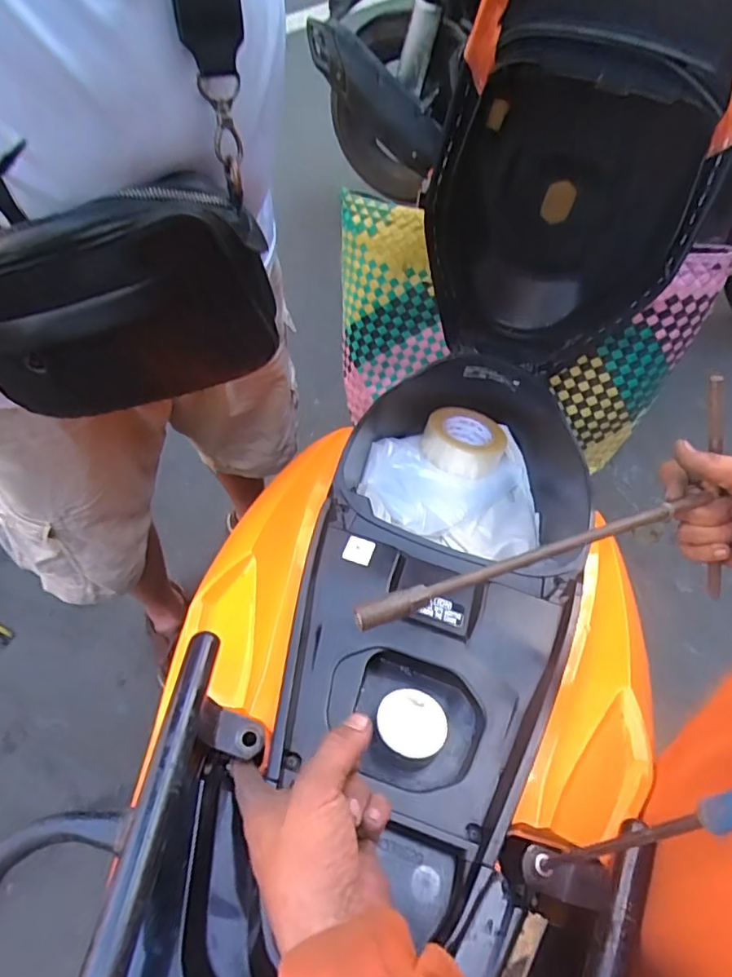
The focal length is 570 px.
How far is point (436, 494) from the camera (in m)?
0.800
